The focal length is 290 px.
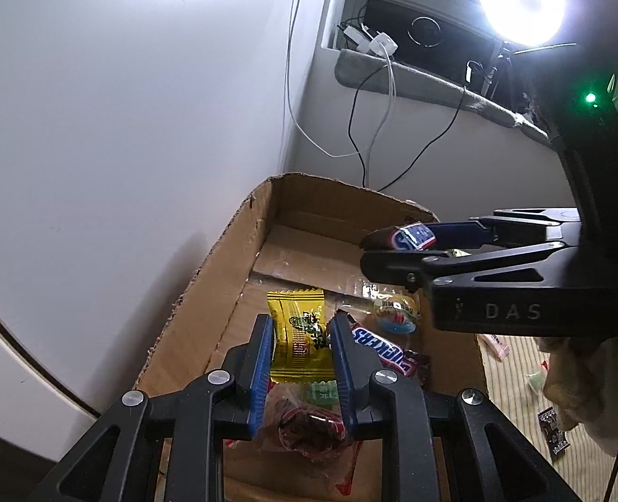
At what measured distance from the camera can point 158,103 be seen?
0.133 metres

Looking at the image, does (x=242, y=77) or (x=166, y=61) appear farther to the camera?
(x=242, y=77)

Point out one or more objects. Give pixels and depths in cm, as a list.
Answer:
- white wall (121, 102): 10.3 cm

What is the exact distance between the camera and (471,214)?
0.633 m

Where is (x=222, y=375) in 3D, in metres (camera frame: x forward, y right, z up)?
(0.079, -0.026, -0.038)

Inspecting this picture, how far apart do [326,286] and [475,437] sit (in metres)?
0.197

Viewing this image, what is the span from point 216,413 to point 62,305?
0.097m

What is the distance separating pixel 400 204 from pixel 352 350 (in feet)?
0.674

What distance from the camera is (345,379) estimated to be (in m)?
0.080

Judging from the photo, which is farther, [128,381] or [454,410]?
[128,381]

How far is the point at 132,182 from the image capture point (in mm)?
135

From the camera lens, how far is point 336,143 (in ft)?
1.962

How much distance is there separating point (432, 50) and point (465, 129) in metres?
1.059

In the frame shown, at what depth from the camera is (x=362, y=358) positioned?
89 millimetres

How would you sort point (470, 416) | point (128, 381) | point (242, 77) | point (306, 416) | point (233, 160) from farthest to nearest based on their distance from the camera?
point (233, 160), point (242, 77), point (128, 381), point (306, 416), point (470, 416)

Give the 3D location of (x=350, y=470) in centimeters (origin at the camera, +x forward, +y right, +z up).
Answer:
(13.2, 2.5, -13.0)

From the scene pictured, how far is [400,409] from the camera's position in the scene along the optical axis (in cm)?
6.4

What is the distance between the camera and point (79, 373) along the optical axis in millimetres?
110
